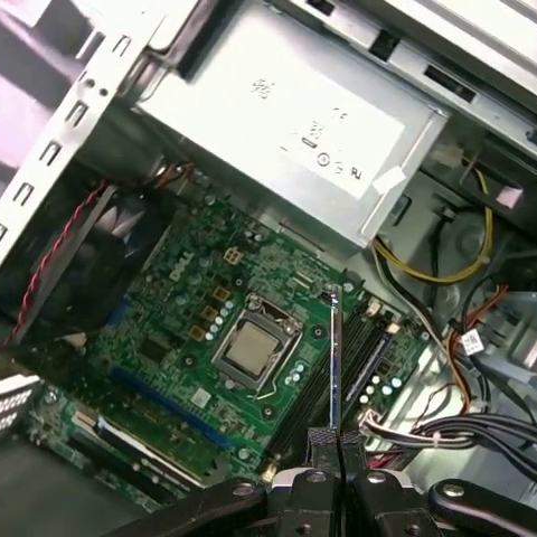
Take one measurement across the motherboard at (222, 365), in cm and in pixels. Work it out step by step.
True span: about 24.8 cm
Endpoints: (101, 479), (328, 266)
Apparent span = sqrt((328 - 101)^2 + (479 - 266)^2) = 311 px
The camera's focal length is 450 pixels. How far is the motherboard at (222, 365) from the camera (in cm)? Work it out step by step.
Distance from the camera = focal length * true span / apparent span = 450 * 24.8 / 311 = 35.9 cm
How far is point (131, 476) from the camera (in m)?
0.348
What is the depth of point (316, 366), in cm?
35.1
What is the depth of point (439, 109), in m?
0.216
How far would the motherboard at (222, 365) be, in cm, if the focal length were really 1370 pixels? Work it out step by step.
Distance from the camera = focal length * true span / apparent span = 1370 * 24.8 / 311 = 109.2 cm
